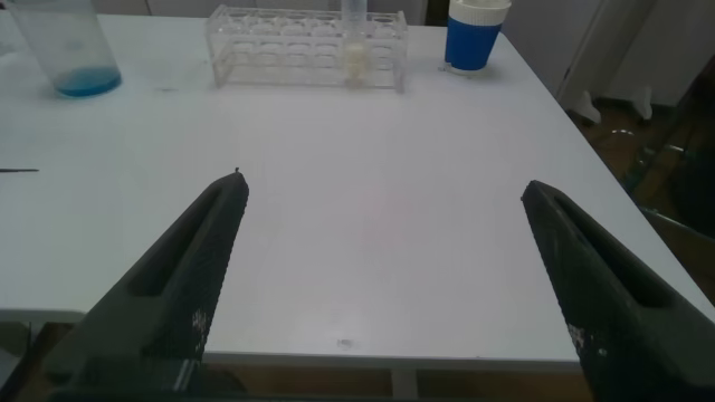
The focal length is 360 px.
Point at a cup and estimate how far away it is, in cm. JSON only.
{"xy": [58, 24], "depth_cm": 37.5}
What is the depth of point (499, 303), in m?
0.253
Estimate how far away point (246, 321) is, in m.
0.238
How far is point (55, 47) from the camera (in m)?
0.388
